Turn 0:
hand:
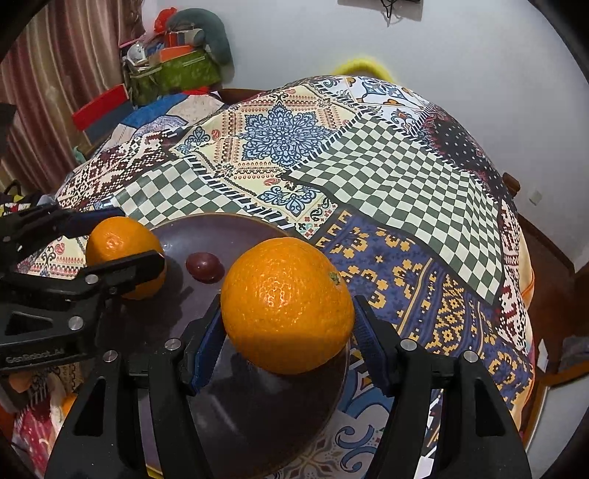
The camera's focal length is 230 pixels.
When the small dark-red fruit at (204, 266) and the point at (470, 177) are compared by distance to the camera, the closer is the small dark-red fruit at (204, 266).
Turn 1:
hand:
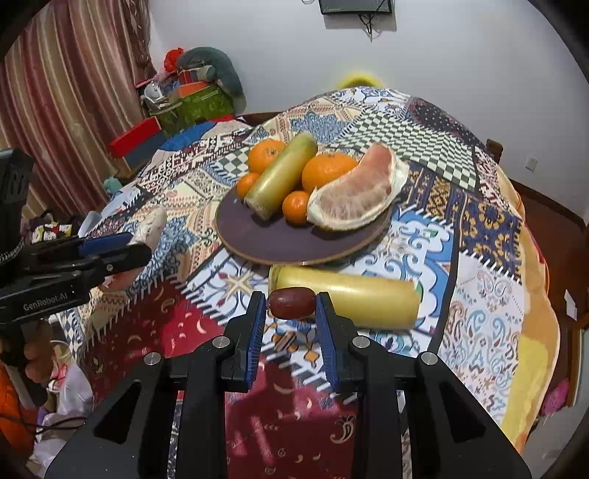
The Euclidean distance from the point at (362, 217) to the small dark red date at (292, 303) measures 12.4cm.
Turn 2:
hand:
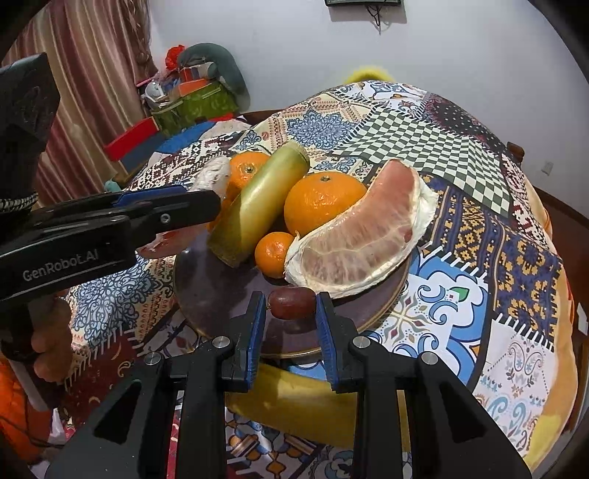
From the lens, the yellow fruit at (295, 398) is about 8.8cm away.
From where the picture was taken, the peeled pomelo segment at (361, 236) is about 13.3cm away.
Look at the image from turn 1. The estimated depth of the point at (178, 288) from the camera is 20.3cm.
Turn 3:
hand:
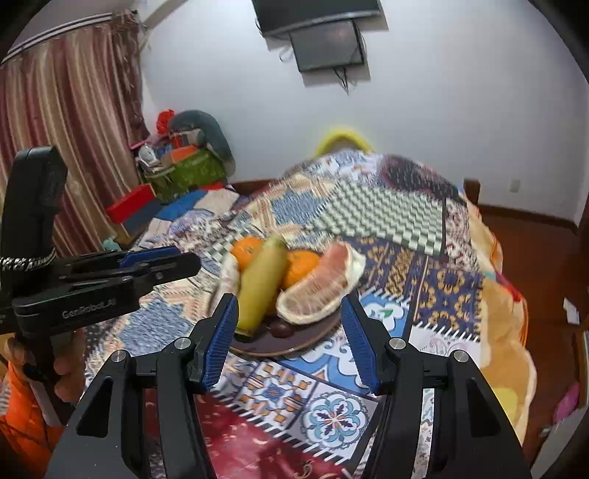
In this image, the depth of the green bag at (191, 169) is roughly 150.4cm.
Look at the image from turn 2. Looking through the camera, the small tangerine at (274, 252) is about 15.7cm away.
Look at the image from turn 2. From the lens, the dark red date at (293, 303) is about 11.3cm away.
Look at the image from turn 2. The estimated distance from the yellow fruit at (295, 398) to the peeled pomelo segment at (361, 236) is 9.8cm.
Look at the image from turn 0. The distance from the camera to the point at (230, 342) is 13.3cm.
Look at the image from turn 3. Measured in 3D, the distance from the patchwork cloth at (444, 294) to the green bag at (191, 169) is 167.4cm.
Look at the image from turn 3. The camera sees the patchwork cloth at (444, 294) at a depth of 24.7cm.
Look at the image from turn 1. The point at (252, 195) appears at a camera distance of 22.9cm.
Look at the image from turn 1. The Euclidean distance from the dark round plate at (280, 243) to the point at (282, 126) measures 33.6cm.
